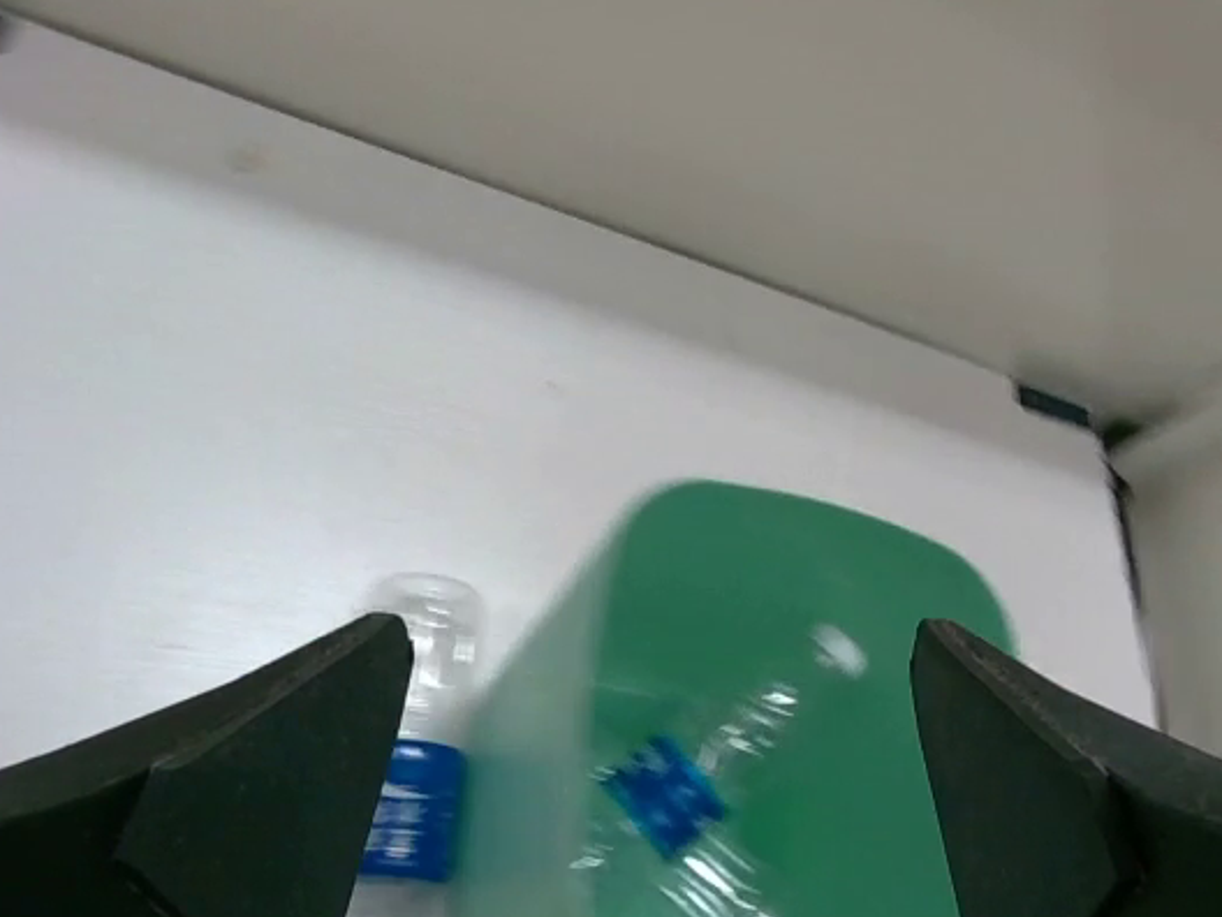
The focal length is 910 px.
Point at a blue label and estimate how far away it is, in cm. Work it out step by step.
Position in the image: (410, 844)
Opposite edges: (405, 876), (421, 741)
Span in the image = sqrt((421 - 405)**2 + (876 - 741)**2) = 136 px
Real span ~ 6.7 cm
Depth = focal length * real span / span in the image = 910 * 6.7 / 136 = 44.8 cm
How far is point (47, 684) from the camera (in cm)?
46.0
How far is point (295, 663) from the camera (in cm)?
11.8
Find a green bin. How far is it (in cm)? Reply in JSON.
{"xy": [713, 573], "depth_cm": 45.1}
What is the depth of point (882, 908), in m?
0.442
